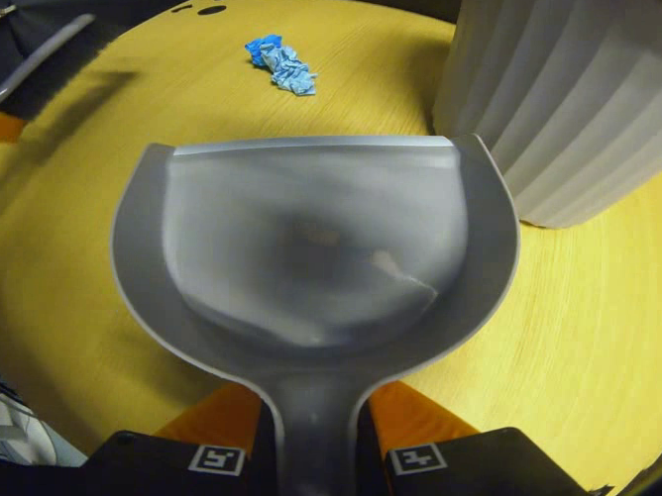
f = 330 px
Question: Does the camera see the surface at x=475, y=104 from a shorter distance than the surface at x=219, y=405?
Answer: No.

Question: Determine whether the surface at x=533, y=53 is positioned at a distance of less than 5 centimeters from the camera.
Answer: No.

Question: Does the surface at x=137, y=280 fall at a range of less than 7 centimeters from the camera?
Answer: No.

Question: Which one is less deep in the scene, the surface at x=224, y=118 or the surface at x=318, y=281? Tell me briefly.
Answer: Looks like the surface at x=318, y=281.

